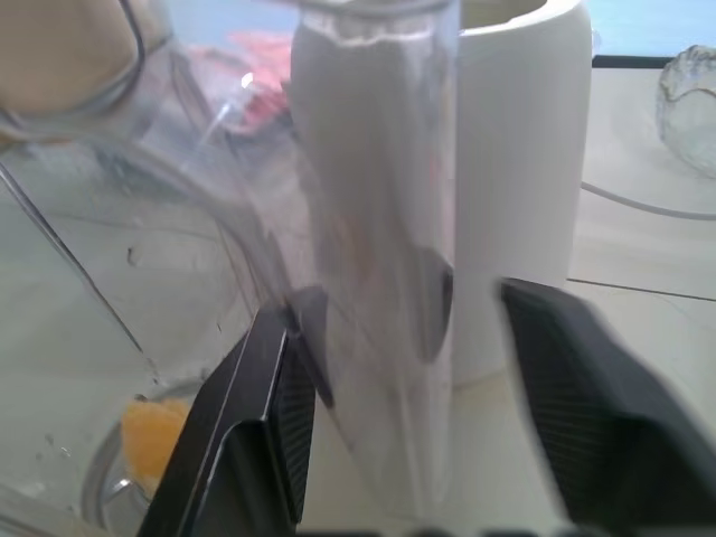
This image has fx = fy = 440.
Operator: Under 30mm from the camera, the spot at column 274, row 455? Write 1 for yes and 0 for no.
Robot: 0
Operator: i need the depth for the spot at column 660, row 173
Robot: 328mm
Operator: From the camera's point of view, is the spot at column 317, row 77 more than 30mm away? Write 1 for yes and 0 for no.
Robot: 1
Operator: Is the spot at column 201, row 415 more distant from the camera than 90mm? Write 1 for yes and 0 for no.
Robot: 0
